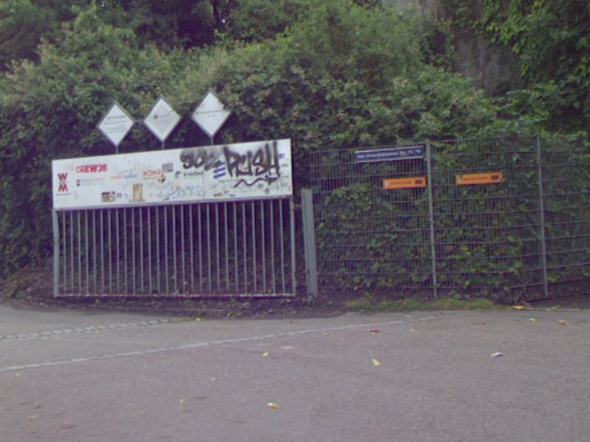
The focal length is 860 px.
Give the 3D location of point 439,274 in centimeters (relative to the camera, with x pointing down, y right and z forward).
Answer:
(73, 197, 1307)

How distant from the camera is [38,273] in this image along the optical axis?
1615 centimetres

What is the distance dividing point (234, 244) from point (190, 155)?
1750 millimetres

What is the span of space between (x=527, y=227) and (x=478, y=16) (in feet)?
24.8

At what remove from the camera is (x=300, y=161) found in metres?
14.2

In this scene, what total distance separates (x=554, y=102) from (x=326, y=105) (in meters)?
5.07

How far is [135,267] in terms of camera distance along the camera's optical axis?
14863 mm

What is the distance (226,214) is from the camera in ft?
51.4

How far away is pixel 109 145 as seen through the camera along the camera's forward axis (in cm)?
1521

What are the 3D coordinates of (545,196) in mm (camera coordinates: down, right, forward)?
(-341, 3400, 13132)

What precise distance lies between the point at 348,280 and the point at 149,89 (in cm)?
547

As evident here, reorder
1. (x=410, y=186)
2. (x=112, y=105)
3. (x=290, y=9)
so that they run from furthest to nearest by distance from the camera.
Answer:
(x=290, y=9), (x=112, y=105), (x=410, y=186)

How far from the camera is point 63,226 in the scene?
16.7 metres

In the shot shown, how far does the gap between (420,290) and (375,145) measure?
2.22 meters

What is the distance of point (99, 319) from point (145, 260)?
2740 millimetres

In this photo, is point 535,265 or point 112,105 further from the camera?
point 112,105

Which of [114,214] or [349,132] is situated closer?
[349,132]

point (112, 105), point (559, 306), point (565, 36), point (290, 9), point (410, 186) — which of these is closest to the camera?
point (559, 306)

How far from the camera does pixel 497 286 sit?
41.7 ft

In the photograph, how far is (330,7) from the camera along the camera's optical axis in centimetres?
1503

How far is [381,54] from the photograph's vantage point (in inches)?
565

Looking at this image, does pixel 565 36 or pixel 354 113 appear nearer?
pixel 354 113

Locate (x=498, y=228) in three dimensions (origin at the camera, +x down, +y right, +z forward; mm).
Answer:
(94, 2697, 12769)
